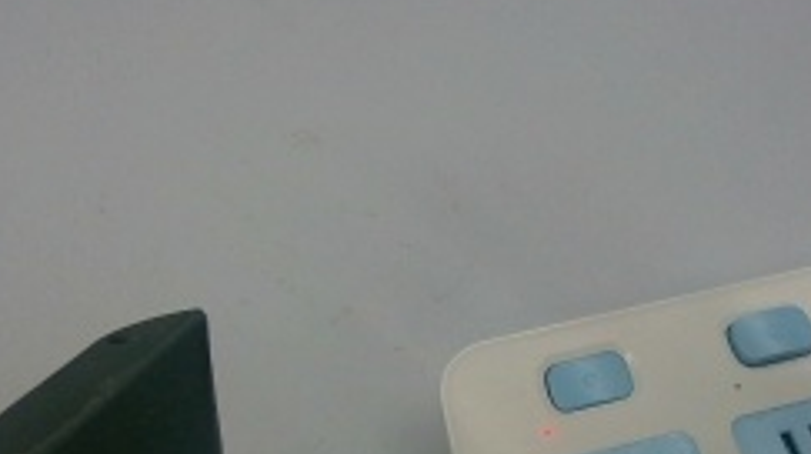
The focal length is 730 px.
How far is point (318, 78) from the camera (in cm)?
25.0
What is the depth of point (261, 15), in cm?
26.9
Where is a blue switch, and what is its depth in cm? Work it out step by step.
Pixel: (589, 382)
Edges: (549, 390), (630, 370)
Size in pixels = √((630 − 549)² + (390 − 370)²) = 83 px
Real size ≈ 1.8 cm
Depth = focal length × real size / size in pixels = 730 × 1.8 / 83 = 15.8 cm
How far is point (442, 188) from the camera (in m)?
0.22
